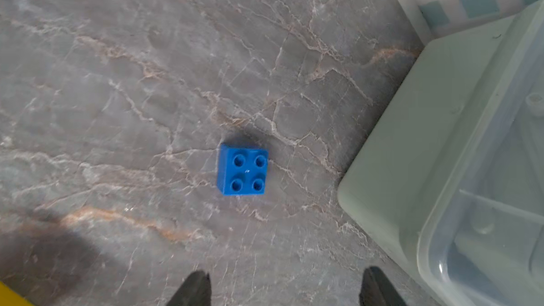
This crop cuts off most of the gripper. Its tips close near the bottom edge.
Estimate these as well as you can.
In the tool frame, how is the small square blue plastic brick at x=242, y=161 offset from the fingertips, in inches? left by 1.3 inches, down by 1.3 inches, forward by 4.8 inches
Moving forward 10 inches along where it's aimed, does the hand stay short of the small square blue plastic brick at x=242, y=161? no
